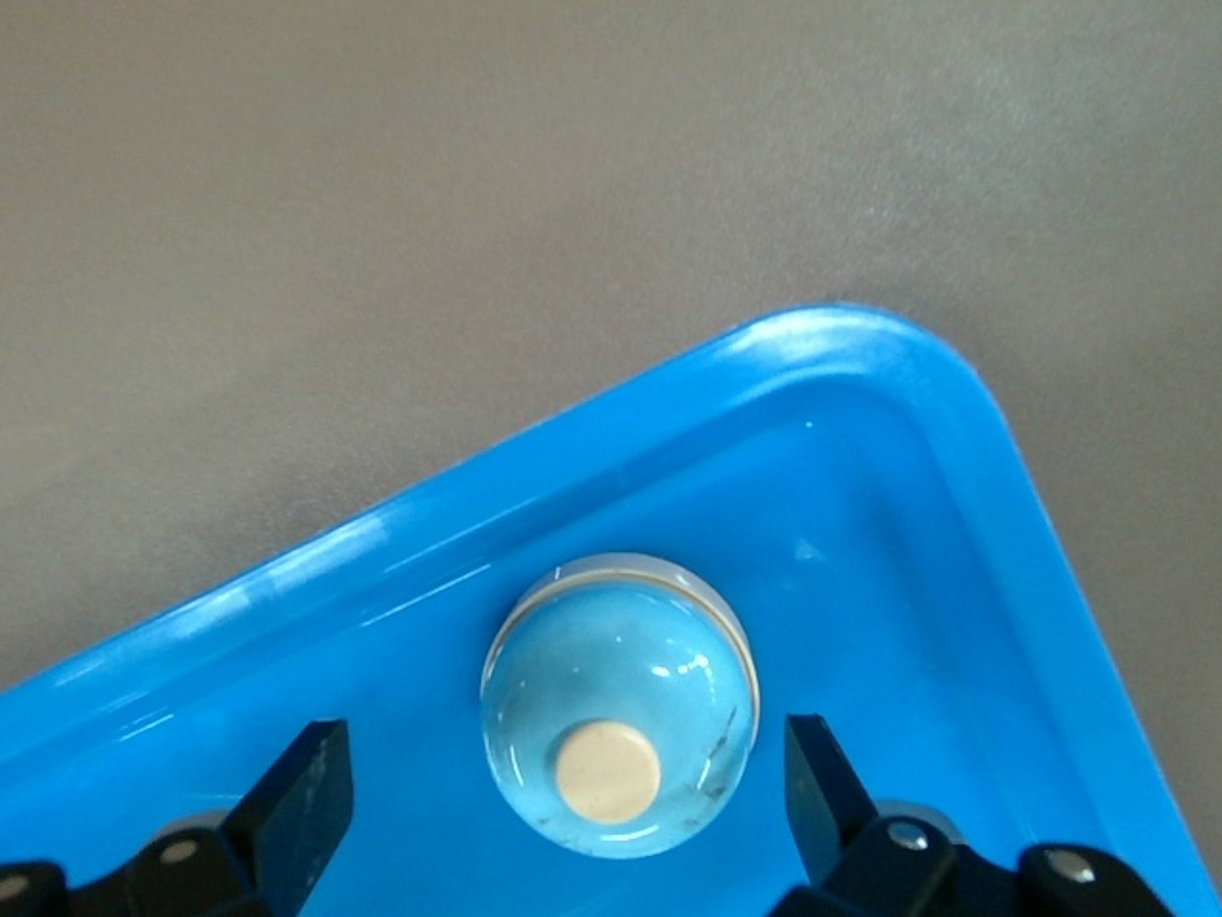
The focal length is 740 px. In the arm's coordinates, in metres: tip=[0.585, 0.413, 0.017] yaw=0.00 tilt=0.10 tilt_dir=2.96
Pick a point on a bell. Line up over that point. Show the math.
Bell: pixel (617, 705)
Where the gripper would land: (566, 730)
Error right in the image ~ 0.013 m
Error up in the image ~ 0.015 m
Image right, in the arm's axes = (cos(yaw), sin(yaw)) = (cos(0.00), sin(0.00)) = (1.000, 0.000)
Image up, in the arm's axes = (-sin(yaw), cos(yaw)) = (0.000, 1.000)
Move = error right * image right + error up * image up = 0.013 * (1.000, 0.000) + 0.015 * (0.000, 1.000) = (0.013, 0.015) m
Target = tip + move = (0.585, 0.413) + (0.013, 0.015) = (0.598, 0.428) m
Length of the move = sqrt(0.013**2 + 0.015**2) = 0.01985 m
Lined up before the move (within 0.02 m)? 0.01985 < 0.02, so yes
